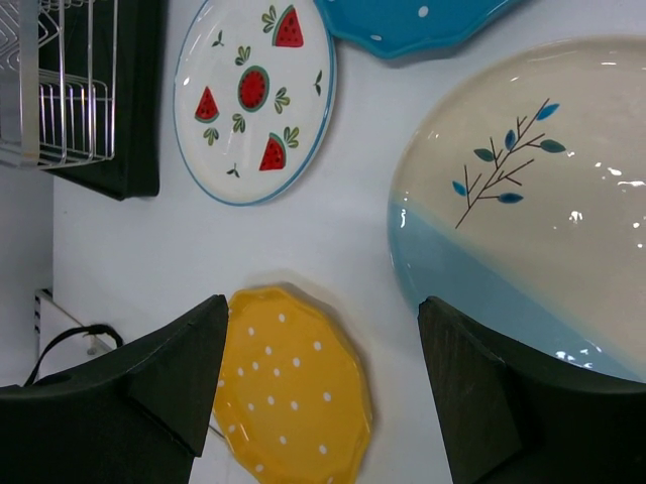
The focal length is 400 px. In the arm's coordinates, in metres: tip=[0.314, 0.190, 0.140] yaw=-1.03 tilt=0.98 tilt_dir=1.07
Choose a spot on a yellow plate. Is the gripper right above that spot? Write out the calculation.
Yellow plate: pixel (293, 412)
Spot straight below the gripper: (457, 269)
Gap right in the image ≈ -0.150 m
Gap up in the image ≈ -0.142 m
Image right, in the arm's axes = (cos(yaw), sin(yaw)) = (cos(-1.03), sin(-1.03)) = (0.515, -0.857)
Image up, in the arm's axes = (-sin(yaw), cos(yaw)) = (0.857, 0.515)
Move = gap right × image right + gap up × image up = -0.150 × (0.515, -0.857) + (-0.142) × (0.857, 0.515) = (-0.199, 0.055) m
Goal = tip + move = (0.314, 0.190) + (-0.199, 0.055) = (0.115, 0.245) m
Length of the move = √((-0.199)² + 0.055²) = 0.206 m
Lined up (within 0.02 m)? 0.206 ≥ 0.02, so no
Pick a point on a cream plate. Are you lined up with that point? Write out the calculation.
Cream plate: pixel (254, 78)
Spot straight below the gripper: (457, 269)
Gap right in the image ≈ -0.184 m
Gap up in the image ≈ 0.165 m
Image right, in the arm's axes = (cos(yaw), sin(yaw)) = (cos(-1.03), sin(-1.03)) = (0.515, -0.857)
Image up, in the arm's axes = (-sin(yaw), cos(yaw)) = (0.857, 0.515)
Move = gap right × image right + gap up × image up = -0.184 × (0.515, -0.857) + 0.165 × (0.857, 0.515) = (0.047, 0.243) m
Goal = tip + move = (0.314, 0.190) + (0.047, 0.243) = (0.361, 0.433) m
Length of the move = √(0.047² + 0.243²) = 0.248 m
Lined up (within 0.02 m)? 0.248 ≥ 0.02, so no
